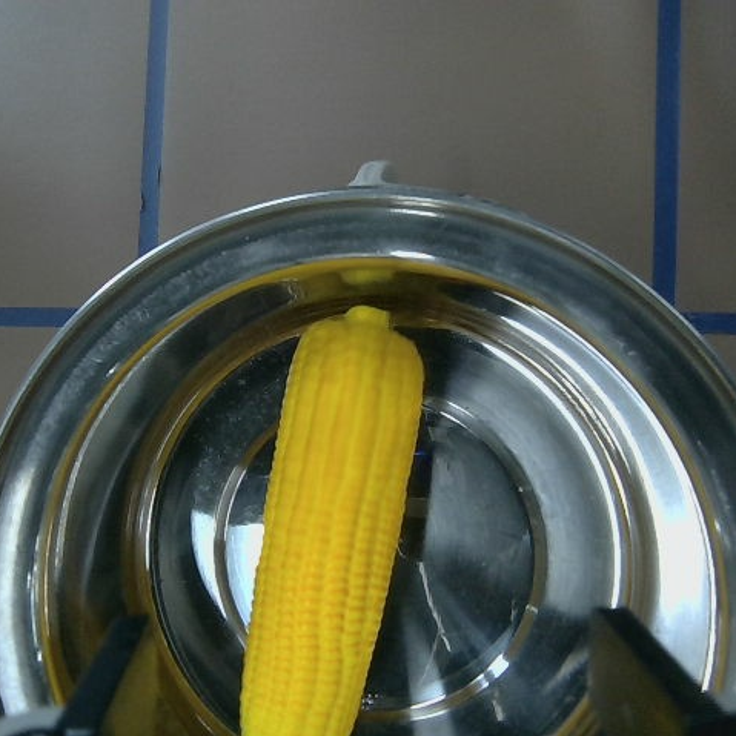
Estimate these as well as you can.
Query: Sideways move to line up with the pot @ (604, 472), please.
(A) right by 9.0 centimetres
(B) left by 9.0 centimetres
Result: A
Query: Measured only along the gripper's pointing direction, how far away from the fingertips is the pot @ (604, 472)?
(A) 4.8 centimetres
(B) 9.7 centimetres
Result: B
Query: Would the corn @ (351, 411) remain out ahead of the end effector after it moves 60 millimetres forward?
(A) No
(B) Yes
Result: B
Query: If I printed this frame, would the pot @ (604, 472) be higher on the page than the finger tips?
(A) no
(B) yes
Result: B
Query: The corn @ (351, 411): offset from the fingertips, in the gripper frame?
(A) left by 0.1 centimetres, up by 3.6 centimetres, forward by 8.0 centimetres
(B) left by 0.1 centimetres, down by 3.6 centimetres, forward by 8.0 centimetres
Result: A
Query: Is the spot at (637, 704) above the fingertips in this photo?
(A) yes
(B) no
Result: B
